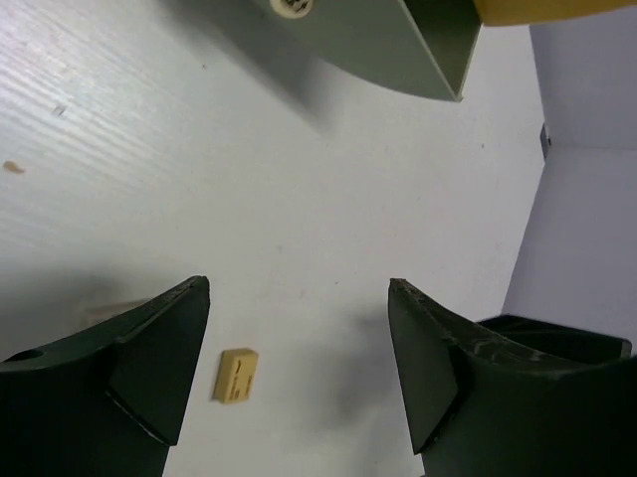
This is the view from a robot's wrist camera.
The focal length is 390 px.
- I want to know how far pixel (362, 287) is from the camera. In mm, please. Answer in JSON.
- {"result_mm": 368}
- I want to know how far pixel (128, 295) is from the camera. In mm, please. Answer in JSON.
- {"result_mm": 198}
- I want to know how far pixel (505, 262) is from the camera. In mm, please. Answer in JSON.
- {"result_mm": 751}
